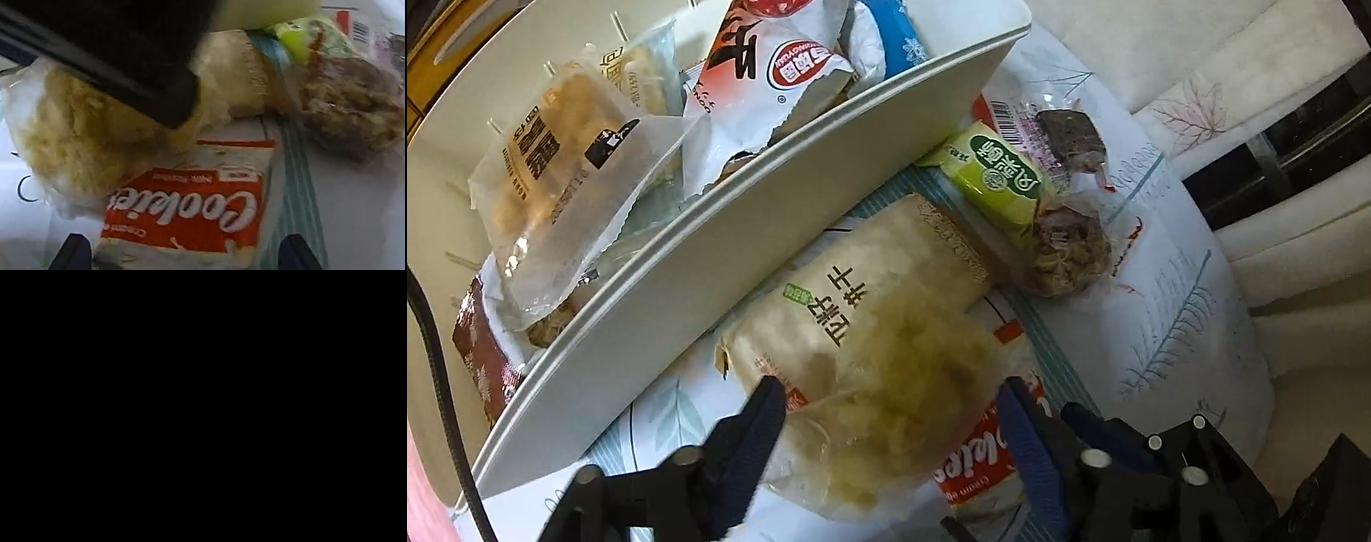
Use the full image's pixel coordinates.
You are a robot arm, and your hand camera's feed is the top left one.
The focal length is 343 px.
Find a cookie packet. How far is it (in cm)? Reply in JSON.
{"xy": [192, 240], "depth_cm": 11.8}
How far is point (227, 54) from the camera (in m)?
0.178
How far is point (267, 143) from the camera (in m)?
0.150
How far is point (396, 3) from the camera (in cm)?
24.0
